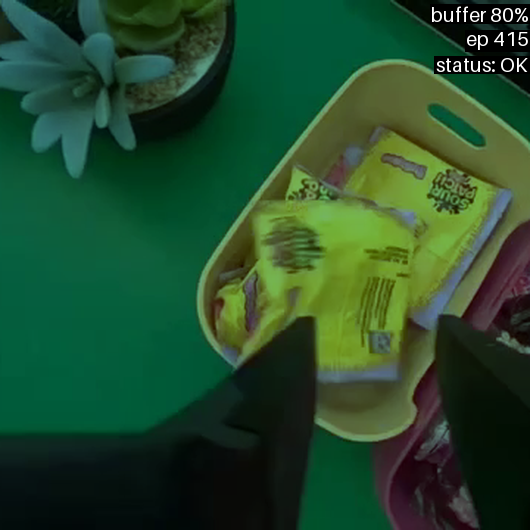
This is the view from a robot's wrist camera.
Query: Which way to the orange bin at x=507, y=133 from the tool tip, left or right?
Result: right
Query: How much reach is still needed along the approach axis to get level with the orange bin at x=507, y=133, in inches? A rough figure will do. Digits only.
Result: 5
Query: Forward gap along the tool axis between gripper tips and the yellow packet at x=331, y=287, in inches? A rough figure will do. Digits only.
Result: 3
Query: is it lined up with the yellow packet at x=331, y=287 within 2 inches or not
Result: Yes
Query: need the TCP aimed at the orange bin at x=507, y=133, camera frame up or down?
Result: up
